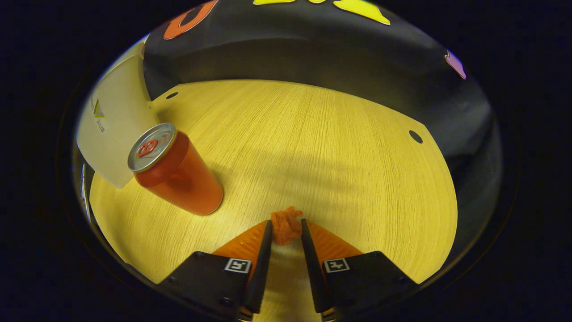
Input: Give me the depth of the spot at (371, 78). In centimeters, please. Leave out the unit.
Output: 28.2
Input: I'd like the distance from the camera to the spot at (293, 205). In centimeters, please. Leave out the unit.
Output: 16.9
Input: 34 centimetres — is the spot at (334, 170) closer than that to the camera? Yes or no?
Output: yes
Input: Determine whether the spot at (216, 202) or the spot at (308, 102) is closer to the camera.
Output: spot at (216, 202)
